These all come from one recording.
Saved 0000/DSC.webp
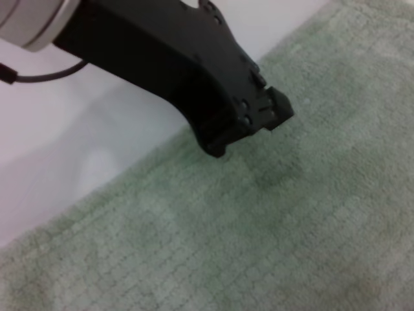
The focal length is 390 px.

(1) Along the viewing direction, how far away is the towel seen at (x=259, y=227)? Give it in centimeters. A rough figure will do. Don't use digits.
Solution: Twenty-four centimetres.
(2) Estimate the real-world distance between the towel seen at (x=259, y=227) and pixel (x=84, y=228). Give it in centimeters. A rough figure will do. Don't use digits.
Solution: Eleven centimetres.
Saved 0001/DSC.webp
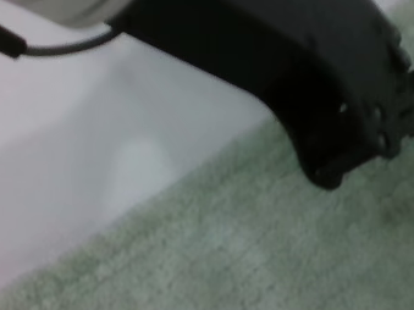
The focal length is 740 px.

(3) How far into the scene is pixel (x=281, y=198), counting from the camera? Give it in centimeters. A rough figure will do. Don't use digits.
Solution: Twenty-nine centimetres.
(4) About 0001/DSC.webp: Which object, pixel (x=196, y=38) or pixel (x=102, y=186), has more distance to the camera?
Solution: Pixel (x=102, y=186).
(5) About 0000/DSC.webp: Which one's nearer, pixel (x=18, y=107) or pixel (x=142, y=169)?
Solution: Pixel (x=142, y=169).
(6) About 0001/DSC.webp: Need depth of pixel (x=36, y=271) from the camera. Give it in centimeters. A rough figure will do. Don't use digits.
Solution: Twenty-nine centimetres.
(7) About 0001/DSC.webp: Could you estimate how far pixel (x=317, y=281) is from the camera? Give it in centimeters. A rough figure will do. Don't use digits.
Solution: Twenty-seven centimetres.
